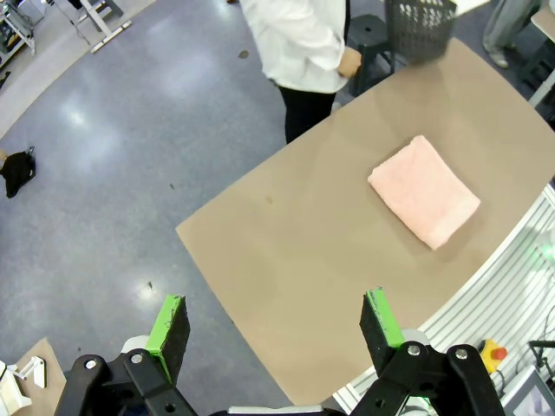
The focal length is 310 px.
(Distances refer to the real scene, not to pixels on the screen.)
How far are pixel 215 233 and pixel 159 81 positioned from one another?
1909 millimetres

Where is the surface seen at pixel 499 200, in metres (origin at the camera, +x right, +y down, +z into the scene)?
(0.637, -0.035, 0.739)

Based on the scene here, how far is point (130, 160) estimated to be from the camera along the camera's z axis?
2.002 meters

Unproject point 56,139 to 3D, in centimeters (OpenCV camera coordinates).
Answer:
(-190.8, -64.0, 221.2)

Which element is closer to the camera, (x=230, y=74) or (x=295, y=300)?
(x=295, y=300)

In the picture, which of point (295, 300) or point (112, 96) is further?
point (112, 96)

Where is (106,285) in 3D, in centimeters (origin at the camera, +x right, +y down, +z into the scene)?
(-108.0, 46.1, 176.0)

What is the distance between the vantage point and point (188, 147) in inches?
77.18

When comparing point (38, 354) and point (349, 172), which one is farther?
point (38, 354)

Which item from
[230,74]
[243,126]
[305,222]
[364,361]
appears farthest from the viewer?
[230,74]

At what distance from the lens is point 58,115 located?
230.3cm

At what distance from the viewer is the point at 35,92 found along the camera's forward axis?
2467 mm

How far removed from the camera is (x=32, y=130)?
7.605 feet

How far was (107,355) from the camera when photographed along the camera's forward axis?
5.330 ft

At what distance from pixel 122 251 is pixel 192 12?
220.0 cm

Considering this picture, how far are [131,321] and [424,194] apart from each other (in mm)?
1712

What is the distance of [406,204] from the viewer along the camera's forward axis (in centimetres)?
72.7

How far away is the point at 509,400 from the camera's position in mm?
636

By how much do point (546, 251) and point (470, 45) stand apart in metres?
1.972

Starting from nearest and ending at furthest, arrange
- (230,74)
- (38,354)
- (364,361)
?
(364,361)
(38,354)
(230,74)

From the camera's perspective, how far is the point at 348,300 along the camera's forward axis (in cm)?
73.1

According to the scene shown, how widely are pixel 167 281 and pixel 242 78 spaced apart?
144.6 centimetres

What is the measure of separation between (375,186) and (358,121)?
0.221 m
